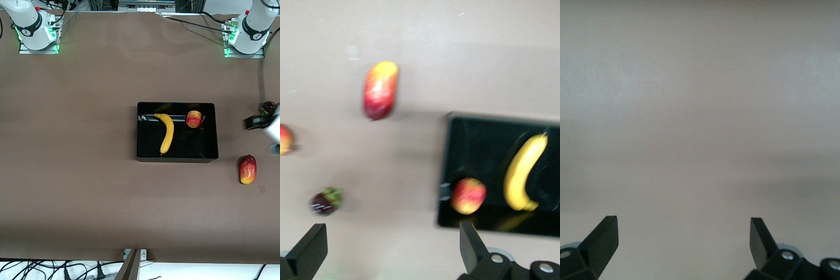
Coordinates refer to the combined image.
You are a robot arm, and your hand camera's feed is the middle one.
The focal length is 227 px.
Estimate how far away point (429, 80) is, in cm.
47.9
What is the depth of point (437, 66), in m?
0.470
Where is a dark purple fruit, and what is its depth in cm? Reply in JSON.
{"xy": [325, 201], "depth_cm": 53.0}
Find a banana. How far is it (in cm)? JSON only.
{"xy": [524, 172], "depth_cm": 50.1}
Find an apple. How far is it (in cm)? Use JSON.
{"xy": [468, 195], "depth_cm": 49.2}
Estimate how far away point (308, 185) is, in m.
0.571
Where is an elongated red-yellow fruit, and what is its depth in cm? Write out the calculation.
Location: (380, 89)
Edge pixels: (375, 120), (384, 61)
Apparent span = sqrt((384 - 375)**2 + (120 - 61)**2) = 60 px
Real span ~ 11.7 cm
Distance from the camera = focal length * real span / apparent span = 227 * 11.7 / 60 = 44.3 cm
